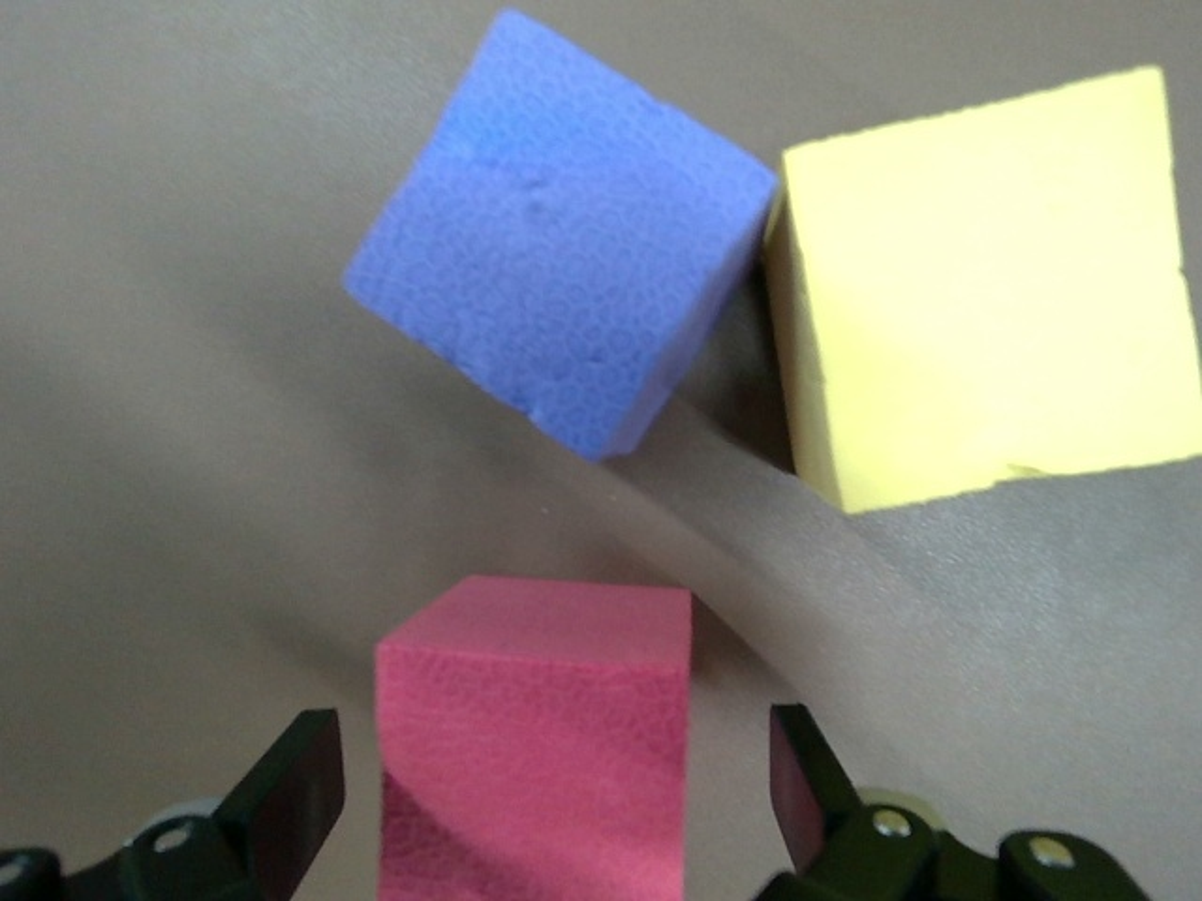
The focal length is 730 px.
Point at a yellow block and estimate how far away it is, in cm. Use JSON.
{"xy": [983, 320], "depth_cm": 11.9}
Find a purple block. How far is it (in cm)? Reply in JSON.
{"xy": [566, 243], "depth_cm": 12.5}
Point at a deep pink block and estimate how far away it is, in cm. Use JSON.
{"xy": [532, 699], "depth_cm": 13.4}
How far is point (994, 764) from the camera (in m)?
0.176
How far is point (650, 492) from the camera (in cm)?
18.6
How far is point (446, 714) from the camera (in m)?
0.136
